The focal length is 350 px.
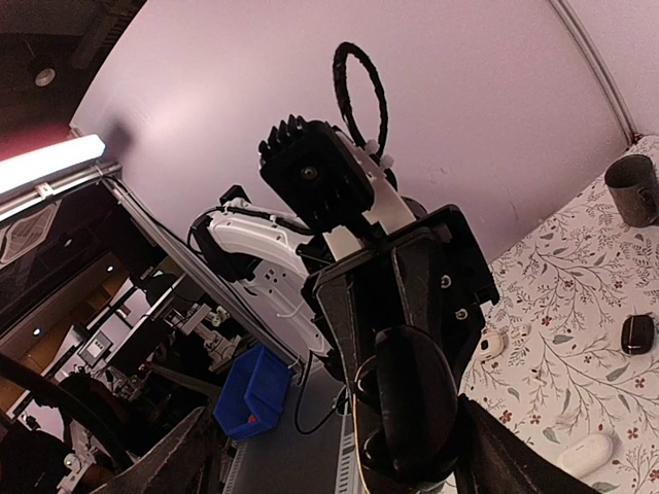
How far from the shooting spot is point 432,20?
0.564 meters

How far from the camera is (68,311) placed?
3613mm

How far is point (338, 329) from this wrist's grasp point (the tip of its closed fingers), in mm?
63

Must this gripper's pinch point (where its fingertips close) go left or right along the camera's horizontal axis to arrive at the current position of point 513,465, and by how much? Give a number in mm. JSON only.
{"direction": "right", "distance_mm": 37}

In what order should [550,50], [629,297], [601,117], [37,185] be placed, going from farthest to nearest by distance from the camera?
[601,117]
[550,50]
[37,185]
[629,297]

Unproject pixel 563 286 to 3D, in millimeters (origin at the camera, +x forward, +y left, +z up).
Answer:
(478, -374, -67)

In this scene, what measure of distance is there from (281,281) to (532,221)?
569 mm

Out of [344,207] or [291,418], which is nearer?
[344,207]

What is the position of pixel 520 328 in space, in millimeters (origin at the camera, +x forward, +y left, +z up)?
(488, -298, -132)

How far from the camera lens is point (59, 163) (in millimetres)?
555

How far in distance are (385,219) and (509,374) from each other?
0.399 meters

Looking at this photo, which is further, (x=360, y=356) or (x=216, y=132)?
(x=216, y=132)

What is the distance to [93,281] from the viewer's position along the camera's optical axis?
393.6 cm

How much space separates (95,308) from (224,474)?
168.23 inches

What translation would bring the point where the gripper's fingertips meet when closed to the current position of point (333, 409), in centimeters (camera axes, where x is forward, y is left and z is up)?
(58.1, -0.3, -28.8)

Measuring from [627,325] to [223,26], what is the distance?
844mm

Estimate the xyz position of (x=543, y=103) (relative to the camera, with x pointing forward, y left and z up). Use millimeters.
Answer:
(601, -442, 294)

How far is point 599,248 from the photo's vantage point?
1.521 feet

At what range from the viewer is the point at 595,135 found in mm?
608

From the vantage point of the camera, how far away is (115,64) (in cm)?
63.6

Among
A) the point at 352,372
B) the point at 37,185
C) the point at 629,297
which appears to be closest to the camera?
the point at 352,372

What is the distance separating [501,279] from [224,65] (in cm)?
69.3

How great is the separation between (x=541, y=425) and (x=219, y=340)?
4.412ft

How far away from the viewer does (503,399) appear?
41.7 cm

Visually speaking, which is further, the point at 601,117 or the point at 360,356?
the point at 601,117

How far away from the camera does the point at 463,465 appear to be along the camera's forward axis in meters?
0.083

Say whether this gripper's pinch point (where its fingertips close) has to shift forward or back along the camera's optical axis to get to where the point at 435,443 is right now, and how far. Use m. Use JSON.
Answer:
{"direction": "back", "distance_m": 0.017}
